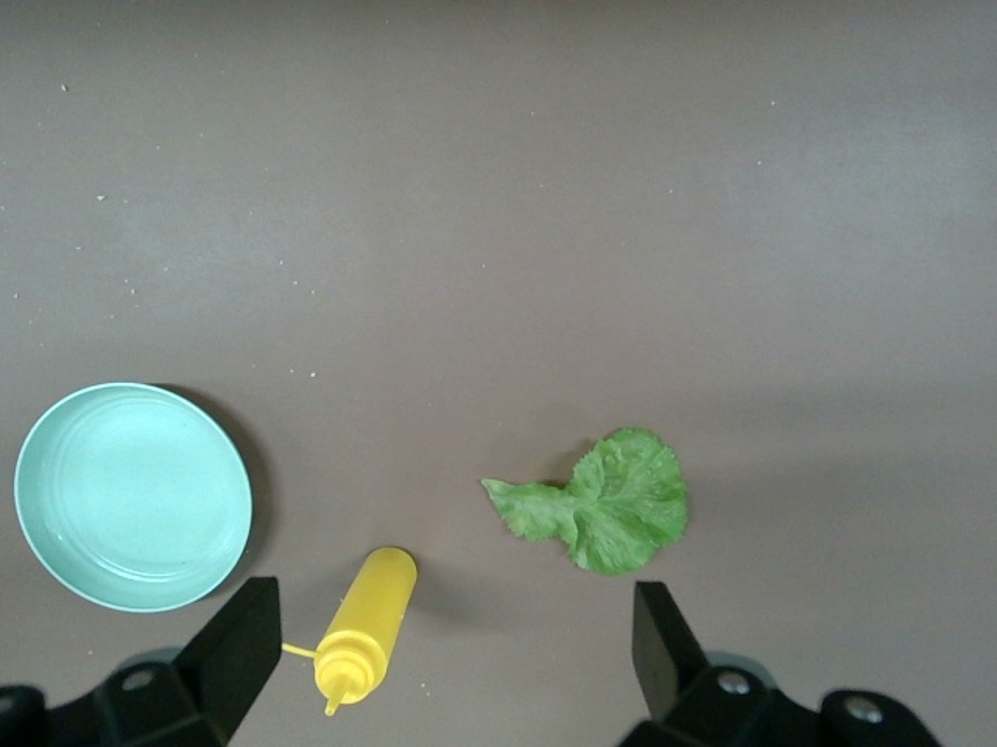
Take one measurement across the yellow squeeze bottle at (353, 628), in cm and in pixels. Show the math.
True span ≈ 4.5 cm
Edges: (332, 621), (394, 642)
Apparent span = √((394 − 332)² + (642 − 621)²) = 65 px
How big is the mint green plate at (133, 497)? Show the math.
True span ≈ 19.8 cm
Edges: (47, 412), (217, 582)
Apparent span = √((217 − 47)² + (582 − 412)²) = 240 px
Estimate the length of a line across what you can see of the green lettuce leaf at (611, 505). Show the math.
True span ≈ 14.1 cm
Edges: (524, 538), (681, 480)
Apparent span = √((681 − 524)² + (538 − 480)²) = 167 px
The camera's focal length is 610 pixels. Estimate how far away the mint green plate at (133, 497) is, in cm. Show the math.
Depth = focal length × true span / apparent span = 610 × 19.8 / 240 = 50.3 cm
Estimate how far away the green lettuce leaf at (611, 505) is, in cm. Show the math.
Depth = focal length × true span / apparent span = 610 × 14.1 / 167 = 51.5 cm
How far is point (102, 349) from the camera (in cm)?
50.7
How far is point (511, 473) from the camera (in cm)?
51.4
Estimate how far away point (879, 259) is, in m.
0.48
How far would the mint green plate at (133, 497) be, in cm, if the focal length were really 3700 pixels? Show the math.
Depth = focal length × true span / apparent span = 3700 × 19.8 / 240 = 305.2 cm
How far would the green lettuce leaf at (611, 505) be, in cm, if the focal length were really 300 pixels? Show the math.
Depth = focal length × true span / apparent span = 300 × 14.1 / 167 = 25.3 cm
